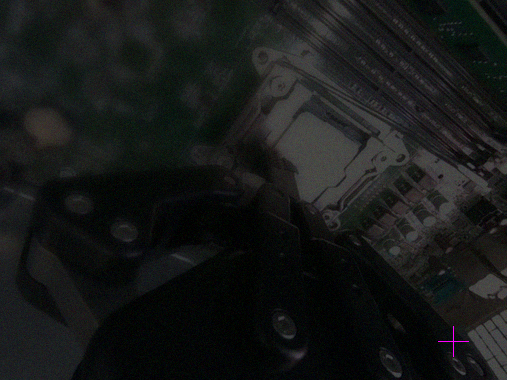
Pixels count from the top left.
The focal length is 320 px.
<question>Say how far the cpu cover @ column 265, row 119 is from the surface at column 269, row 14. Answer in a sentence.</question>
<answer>Measured point to point, the cpu cover @ column 265, row 119 and the surface at column 269, row 14 are 4.4 centimeters apart.</answer>
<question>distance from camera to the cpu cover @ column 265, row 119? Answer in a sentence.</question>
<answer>In this image, the depth of the cpu cover @ column 265, row 119 is roughly 14.7 centimeters.</answer>
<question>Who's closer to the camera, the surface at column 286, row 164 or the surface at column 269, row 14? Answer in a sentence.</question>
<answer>Between the surface at column 286, row 164 and the surface at column 269, row 14, the one more in the foreground is the surface at column 269, row 14.</answer>
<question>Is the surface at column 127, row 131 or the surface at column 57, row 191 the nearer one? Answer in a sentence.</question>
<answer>Measured from the camera, the closer of the surface at column 127, row 131 and the surface at column 57, row 191 is the surface at column 57, row 191.</answer>
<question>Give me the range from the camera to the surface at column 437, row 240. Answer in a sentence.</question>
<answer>In camera coordinates, the surface at column 437, row 240 has a depth of 20.7 centimeters.</answer>
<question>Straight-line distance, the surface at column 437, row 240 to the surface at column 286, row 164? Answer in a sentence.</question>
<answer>Between the surface at column 437, row 240 and the surface at column 286, row 164, the distance is 12.8 centimeters.</answer>
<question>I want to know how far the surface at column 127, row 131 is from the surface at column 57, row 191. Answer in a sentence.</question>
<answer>The surface at column 57, row 191 lies at a distance from the surface at column 127, row 131 of about 8.9 centimeters.</answer>
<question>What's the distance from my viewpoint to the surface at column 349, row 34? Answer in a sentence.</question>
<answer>The camera sees the surface at column 349, row 34 at a depth of 13.4 centimeters.</answer>
